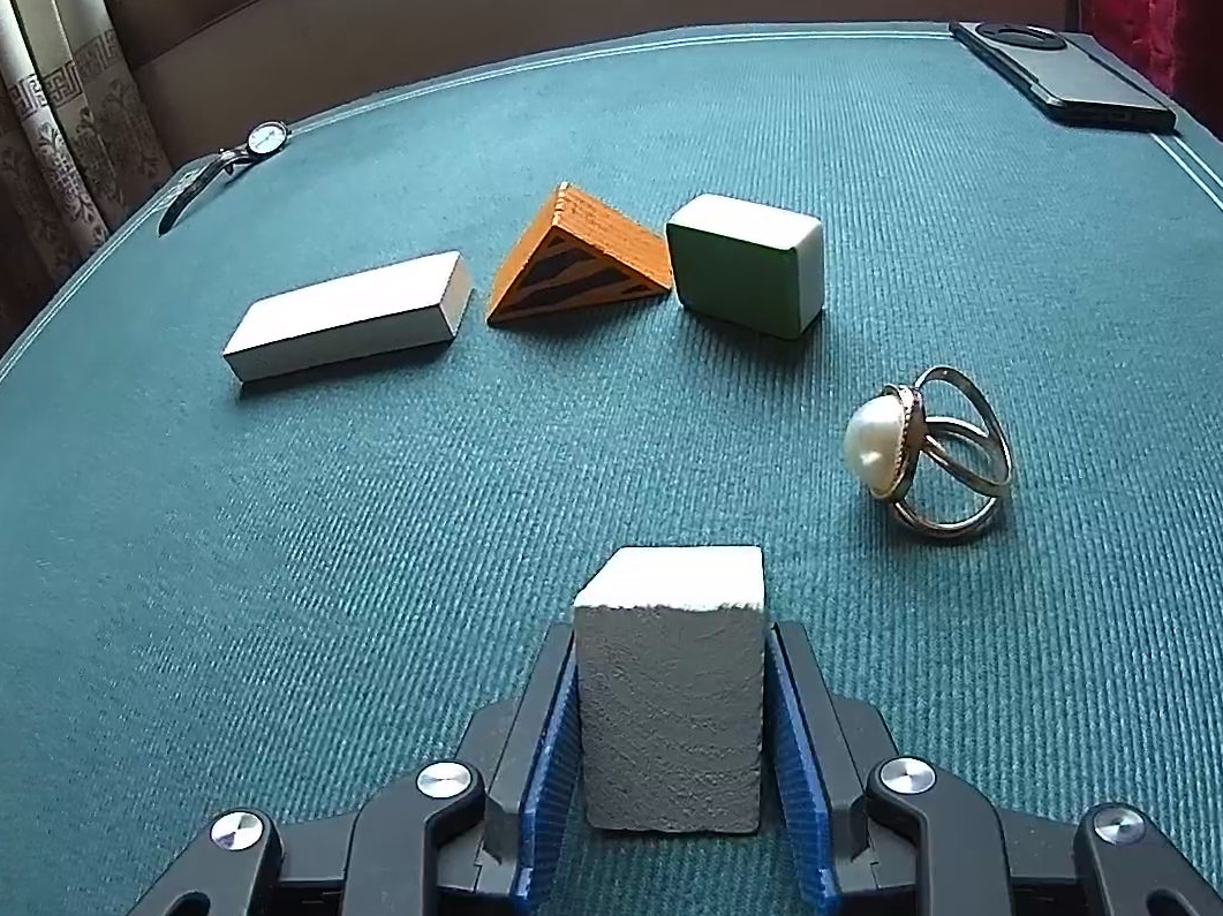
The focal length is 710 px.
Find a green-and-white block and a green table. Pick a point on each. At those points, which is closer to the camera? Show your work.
Green-and-white block: at (748, 279), depth ≈ 18.4 cm
Green table: at (1198, 688), depth ≈ 10.8 cm
Compare the depths: 10.8 < 18.4
Answer: green table
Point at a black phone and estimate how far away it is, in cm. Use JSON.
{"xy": [1065, 77], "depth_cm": 29.6}
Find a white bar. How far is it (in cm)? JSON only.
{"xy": [350, 331], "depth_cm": 20.9}
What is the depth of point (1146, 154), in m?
0.25
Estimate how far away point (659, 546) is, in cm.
15.3
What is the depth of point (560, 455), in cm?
17.5
